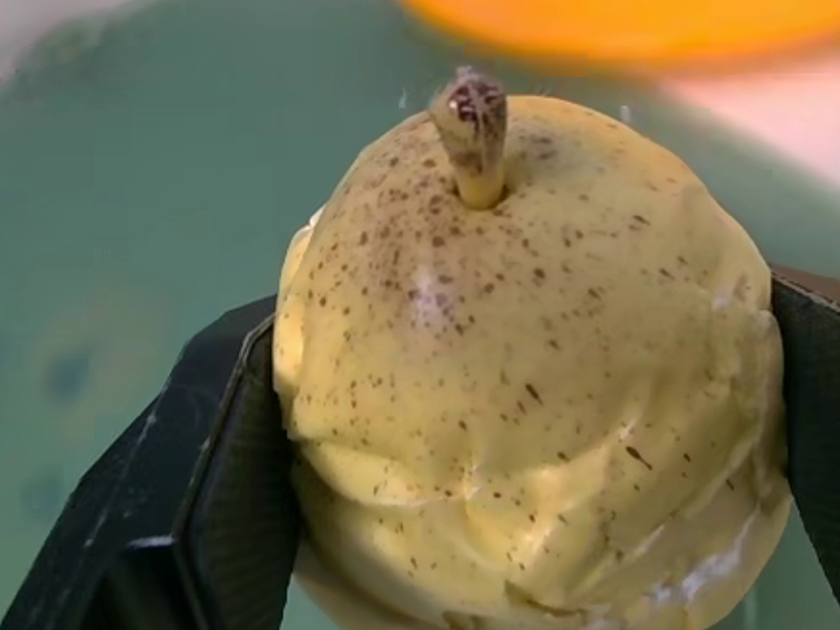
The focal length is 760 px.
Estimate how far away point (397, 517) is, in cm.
6.8
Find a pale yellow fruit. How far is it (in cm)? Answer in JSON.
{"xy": [530, 386], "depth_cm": 6.6}
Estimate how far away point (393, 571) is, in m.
0.070
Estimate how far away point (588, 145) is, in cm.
7.9
